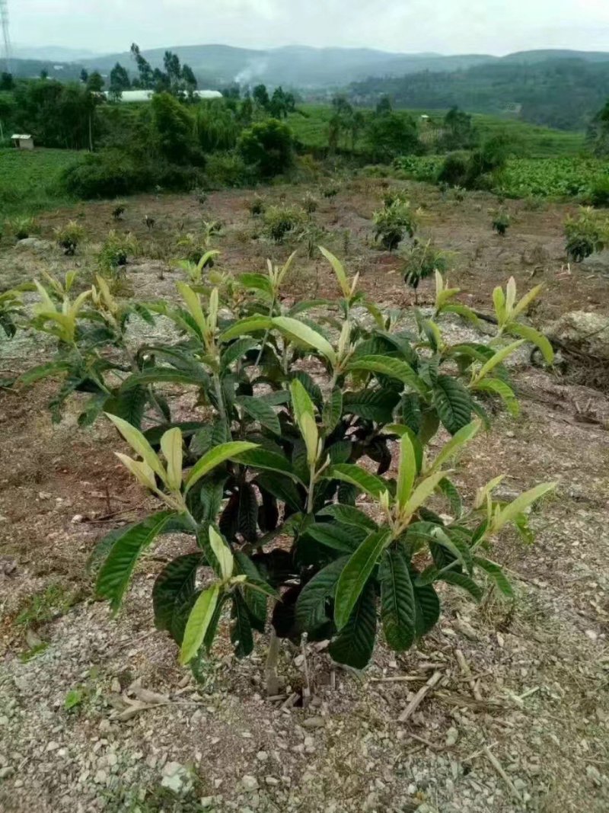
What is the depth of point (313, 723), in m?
1.911
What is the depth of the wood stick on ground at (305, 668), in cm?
199.7
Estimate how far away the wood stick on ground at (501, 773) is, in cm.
180.3
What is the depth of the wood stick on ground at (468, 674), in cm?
211.7
